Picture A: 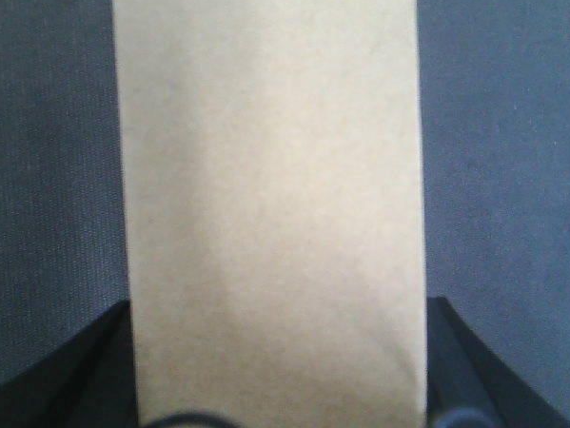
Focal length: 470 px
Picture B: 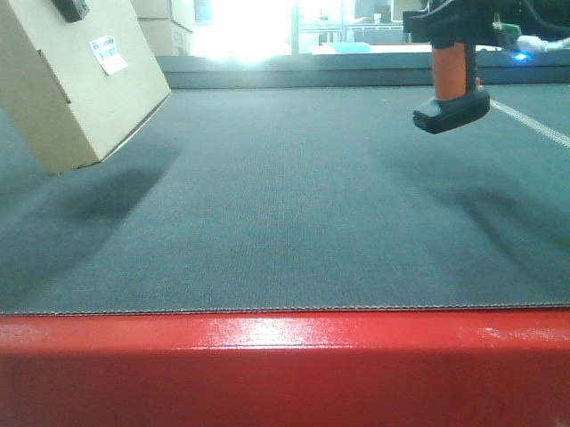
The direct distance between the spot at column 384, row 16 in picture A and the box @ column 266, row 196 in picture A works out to 36 millimetres.
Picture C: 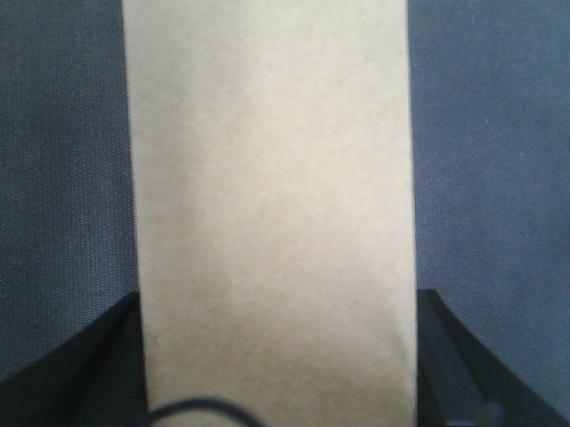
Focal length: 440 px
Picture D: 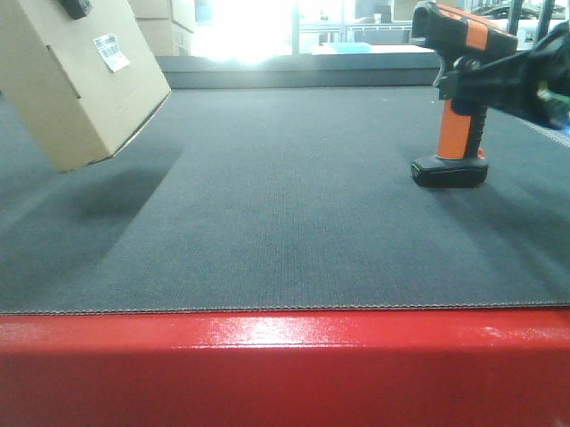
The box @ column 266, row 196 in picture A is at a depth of 77 millimetres.
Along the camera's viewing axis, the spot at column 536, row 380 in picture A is 335 millimetres out.
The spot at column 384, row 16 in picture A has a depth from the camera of 79 millimetres.
